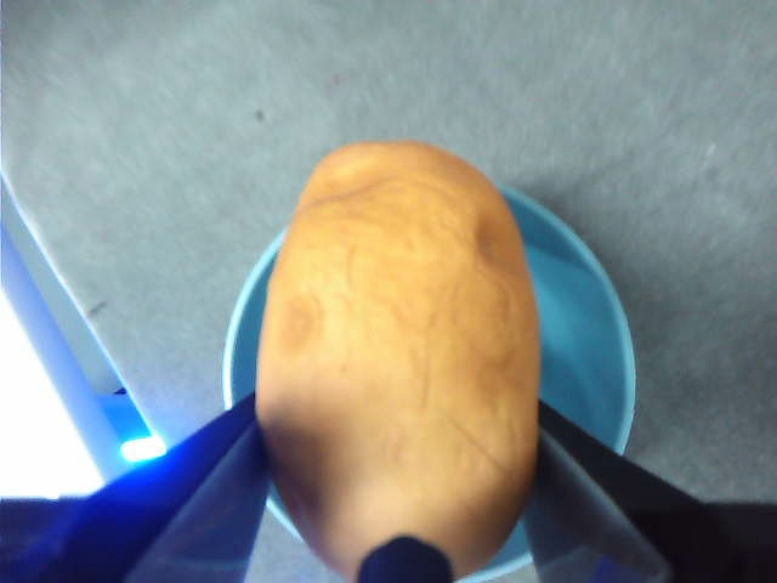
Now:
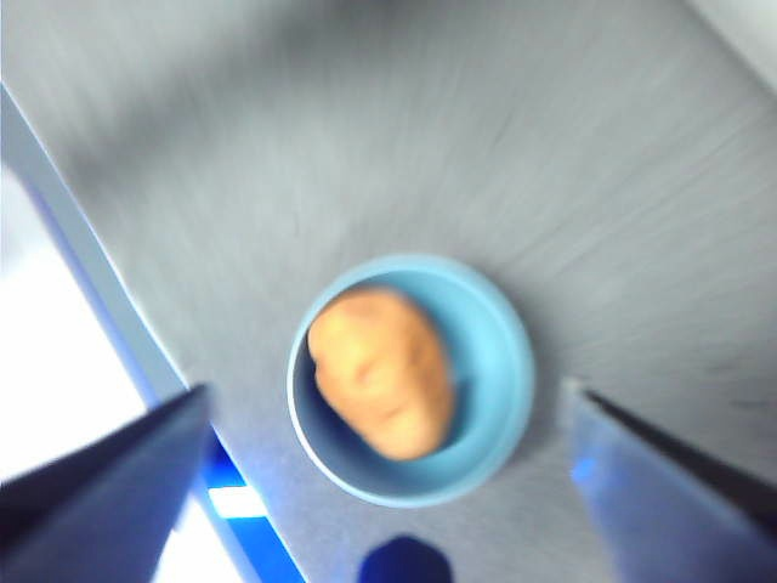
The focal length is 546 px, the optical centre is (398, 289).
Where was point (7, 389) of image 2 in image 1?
out of view
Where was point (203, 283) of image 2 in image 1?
[125, 203]
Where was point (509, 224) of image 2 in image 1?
[583, 126]
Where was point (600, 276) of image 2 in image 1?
[721, 213]
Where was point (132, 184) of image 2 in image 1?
[27, 53]
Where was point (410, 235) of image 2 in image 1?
[431, 140]
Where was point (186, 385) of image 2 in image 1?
[103, 350]
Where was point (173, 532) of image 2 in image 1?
on the gripper
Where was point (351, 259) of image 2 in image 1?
hidden
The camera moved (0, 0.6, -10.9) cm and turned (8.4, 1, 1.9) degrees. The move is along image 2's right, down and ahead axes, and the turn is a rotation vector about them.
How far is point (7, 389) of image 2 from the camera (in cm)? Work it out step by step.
Match in image 1: out of view, so can't triangulate
Estimated depth ≈ 35.2 cm
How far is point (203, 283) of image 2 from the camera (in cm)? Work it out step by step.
Match in image 1: (125, 203)
Lens distortion: small
With the camera's turn undone = (125, 203) rotated by (-8.4, -1, -1.9) degrees = (115, 293)
Shift in x = 115 - 203 = -88 px
Pixels from centre = 115 - 398 = -283 px
Depth = (focal length · move right - pixels from centre · move ahead) / shift = (546 · 0 - (-283) · (-10.9)) / (-88) = (0 - 3084.7) / (-88) = -3084.7 / (-88) = 35.1 cm
